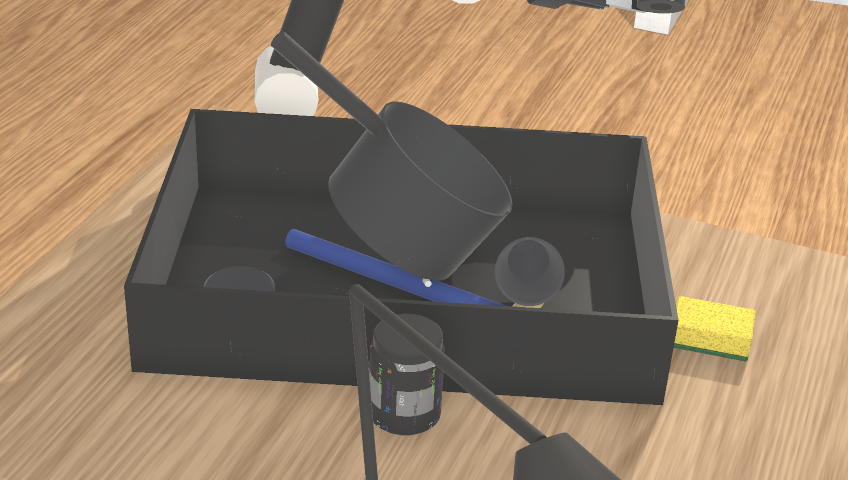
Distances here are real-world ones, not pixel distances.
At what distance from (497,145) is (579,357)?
1.333 ft

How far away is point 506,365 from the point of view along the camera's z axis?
1570mm

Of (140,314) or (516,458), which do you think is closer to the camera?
(516,458)

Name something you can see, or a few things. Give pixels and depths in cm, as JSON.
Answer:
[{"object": "cup", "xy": [529, 271], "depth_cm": 173.8}, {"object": "jar", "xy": [405, 379], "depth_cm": 147.9}]

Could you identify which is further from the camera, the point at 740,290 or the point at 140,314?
the point at 740,290

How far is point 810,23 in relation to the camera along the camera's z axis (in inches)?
184.34

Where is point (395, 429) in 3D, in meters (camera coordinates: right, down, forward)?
(-0.031, 0.203, 1.519)

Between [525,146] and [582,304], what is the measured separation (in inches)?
9.71

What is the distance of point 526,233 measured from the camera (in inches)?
73.42

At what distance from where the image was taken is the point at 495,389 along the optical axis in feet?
5.215

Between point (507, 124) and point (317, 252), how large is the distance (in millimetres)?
2299

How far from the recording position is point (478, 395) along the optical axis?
1.092 m

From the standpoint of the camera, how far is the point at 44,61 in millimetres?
4214

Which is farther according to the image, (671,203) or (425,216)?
(671,203)

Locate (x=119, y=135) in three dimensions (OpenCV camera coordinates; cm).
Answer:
(-83.3, -28.6, 387.3)

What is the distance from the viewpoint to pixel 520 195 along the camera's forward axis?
1909mm

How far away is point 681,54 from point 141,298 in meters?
3.179

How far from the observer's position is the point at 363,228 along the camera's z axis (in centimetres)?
167.1
